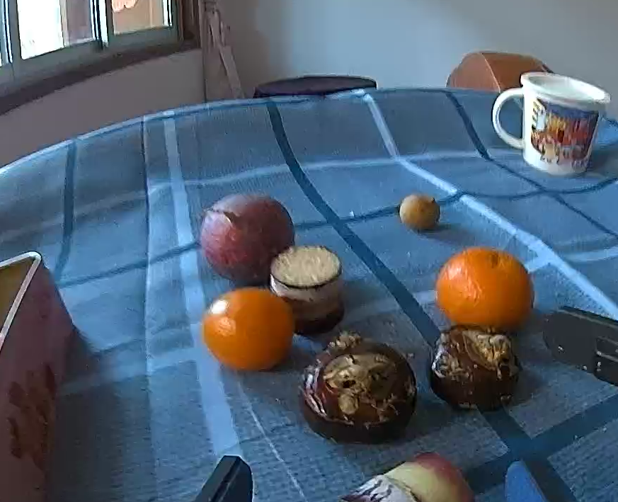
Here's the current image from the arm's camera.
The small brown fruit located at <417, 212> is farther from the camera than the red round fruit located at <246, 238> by 6cm.
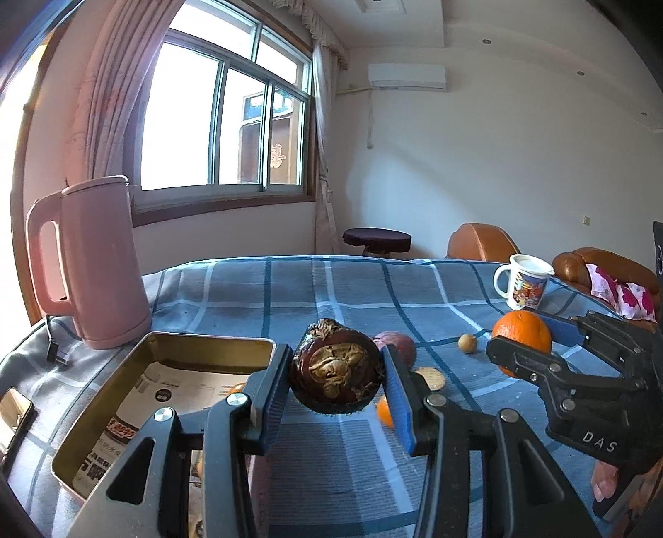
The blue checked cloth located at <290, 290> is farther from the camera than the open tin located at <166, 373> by 18cm.
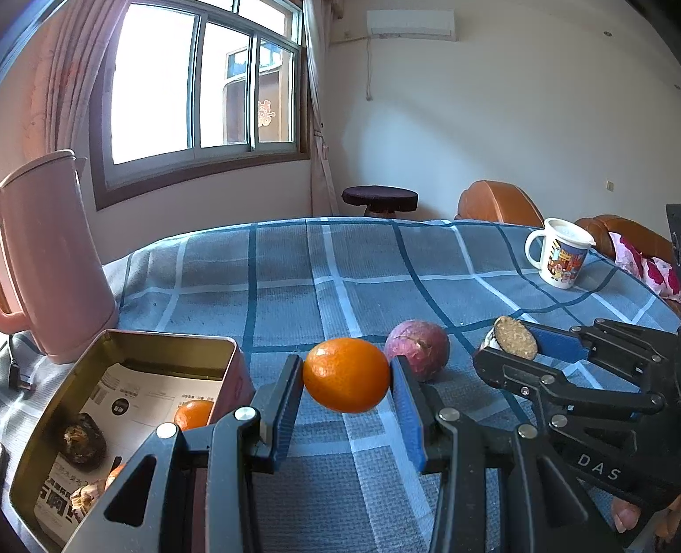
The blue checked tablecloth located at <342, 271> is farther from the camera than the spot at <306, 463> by 21cm.
